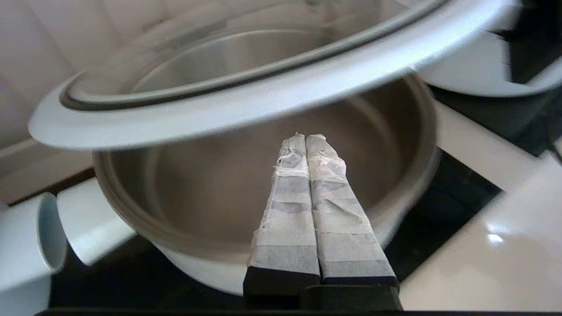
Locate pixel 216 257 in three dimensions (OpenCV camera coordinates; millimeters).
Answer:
(-42, 61, 181)

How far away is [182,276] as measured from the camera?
0.28 metres

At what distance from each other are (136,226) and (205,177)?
156mm

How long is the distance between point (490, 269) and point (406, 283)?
8.6cm

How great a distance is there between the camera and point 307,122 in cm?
40.1

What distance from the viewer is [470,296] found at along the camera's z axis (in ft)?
0.87

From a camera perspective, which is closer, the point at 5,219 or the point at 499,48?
the point at 5,219

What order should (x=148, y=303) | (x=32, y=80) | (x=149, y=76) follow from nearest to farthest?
1. (x=148, y=303)
2. (x=149, y=76)
3. (x=32, y=80)

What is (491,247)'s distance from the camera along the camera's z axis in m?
0.29

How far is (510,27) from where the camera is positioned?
220mm

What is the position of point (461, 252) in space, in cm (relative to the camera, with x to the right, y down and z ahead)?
(18.5, 9.4, 29.1)

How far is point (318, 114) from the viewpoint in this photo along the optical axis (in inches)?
15.86

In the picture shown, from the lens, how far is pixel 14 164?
373 mm

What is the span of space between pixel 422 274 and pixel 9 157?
51.8cm

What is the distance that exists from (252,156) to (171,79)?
0.14m

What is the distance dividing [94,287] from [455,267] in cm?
36.0

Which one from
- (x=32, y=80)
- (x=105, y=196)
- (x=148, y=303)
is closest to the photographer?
(x=105, y=196)

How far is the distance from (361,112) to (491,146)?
183 millimetres

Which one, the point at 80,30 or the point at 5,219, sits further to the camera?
the point at 80,30

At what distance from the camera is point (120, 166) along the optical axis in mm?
263

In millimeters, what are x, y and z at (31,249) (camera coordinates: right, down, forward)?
(-190, 67, 214)

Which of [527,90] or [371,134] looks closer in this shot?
[371,134]

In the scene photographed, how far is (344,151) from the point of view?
1.191 ft
